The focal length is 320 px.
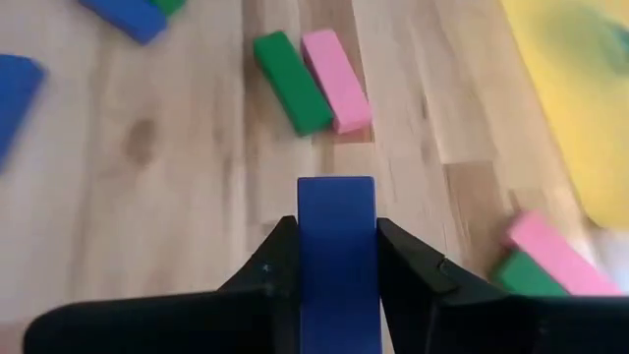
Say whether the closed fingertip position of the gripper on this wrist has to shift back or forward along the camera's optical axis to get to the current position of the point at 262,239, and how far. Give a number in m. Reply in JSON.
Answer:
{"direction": "forward", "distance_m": 0.079}

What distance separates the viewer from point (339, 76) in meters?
0.214

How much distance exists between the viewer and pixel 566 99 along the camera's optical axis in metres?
0.241

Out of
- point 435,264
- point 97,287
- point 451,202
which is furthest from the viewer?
point 451,202

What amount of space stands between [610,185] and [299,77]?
222mm

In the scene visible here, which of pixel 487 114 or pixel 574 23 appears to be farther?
pixel 574 23

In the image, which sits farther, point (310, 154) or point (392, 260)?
point (310, 154)

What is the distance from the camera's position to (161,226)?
0.606ft

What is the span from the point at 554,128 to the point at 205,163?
0.815ft

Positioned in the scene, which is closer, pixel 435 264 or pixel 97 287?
pixel 435 264

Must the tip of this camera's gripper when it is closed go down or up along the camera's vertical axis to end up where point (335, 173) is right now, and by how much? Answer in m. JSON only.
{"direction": "up", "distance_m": 0.021}

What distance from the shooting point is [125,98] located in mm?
208

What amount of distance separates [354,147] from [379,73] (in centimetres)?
6.5

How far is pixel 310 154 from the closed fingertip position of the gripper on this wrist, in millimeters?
107

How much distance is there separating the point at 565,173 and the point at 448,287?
0.222 m

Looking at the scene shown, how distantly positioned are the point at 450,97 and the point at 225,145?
16.5cm

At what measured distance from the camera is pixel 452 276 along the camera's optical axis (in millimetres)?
67

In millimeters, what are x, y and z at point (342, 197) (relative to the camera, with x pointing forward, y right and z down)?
(92, 6, 6)

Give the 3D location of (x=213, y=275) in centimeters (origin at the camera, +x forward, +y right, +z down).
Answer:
(17.9, -6.0, 5.5)

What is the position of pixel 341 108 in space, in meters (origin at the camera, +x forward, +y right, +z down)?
(0.206, 0.014, -0.044)

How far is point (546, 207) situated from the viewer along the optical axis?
215 mm

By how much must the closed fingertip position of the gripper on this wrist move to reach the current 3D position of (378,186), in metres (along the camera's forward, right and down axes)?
(0.098, 0.027, -0.013)

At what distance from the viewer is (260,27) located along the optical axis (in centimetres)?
23.9

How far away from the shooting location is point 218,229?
0.615 feet

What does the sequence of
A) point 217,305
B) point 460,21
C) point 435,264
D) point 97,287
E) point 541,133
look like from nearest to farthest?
point 217,305 < point 435,264 < point 97,287 < point 541,133 < point 460,21

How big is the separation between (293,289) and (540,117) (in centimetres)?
25.5

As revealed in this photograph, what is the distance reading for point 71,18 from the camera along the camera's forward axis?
22.4 cm
